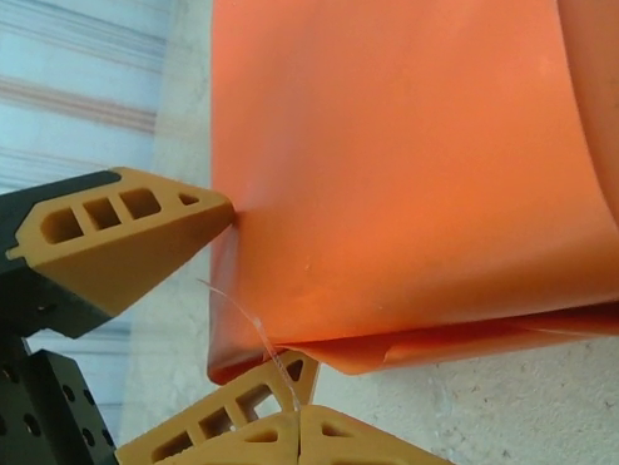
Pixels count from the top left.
- the surface at (364, 298) z-depth: 9.5 centimetres
- the surface at (410, 130) depth from viewpoint: 8.9 centimetres
- camera range to the surface at (219, 238): 17.3 centimetres
- the surface at (577, 443) z distance from camera: 12.8 centimetres
- the surface at (144, 208) to the surface at (256, 167) dist: 3.7 centimetres
- the surface at (144, 208) depth: 15.3 centimetres
- the surface at (357, 367) distance from the surface at (364, 298): 1.6 centimetres
- depth at the surface at (256, 167): 15.2 centimetres
